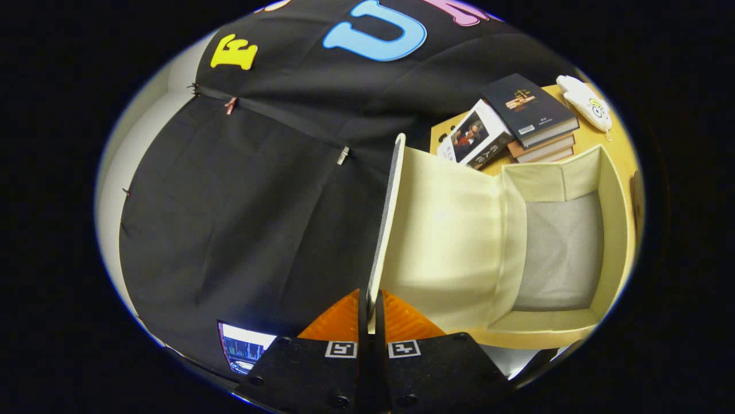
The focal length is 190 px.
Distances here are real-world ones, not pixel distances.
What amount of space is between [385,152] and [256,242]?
74.6 cm

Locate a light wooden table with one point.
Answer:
(626, 152)

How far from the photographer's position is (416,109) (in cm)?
64.9

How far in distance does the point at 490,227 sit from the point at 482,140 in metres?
0.281

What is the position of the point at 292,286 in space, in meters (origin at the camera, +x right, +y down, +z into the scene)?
(-0.315, 0.327, 0.646)

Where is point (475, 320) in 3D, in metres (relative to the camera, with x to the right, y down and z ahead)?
(0.137, 0.162, 0.185)

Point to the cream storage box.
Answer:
(610,184)

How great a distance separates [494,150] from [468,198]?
0.812 ft

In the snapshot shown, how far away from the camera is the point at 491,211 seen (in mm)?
222

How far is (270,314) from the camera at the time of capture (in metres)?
0.559

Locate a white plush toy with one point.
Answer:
(588, 103)

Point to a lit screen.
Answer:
[243, 348]

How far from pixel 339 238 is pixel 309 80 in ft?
2.614

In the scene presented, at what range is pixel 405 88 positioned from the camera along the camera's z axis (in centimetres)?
56.1

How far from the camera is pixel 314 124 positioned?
0.754 meters

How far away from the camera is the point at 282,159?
2.332ft

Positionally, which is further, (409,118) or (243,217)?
(409,118)

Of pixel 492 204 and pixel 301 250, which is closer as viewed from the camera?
pixel 492 204

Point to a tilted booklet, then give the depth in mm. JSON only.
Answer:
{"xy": [474, 135], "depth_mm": 395}

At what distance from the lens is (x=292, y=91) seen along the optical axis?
0.598 meters

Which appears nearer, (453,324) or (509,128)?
(453,324)

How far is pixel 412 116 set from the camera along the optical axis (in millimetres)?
696
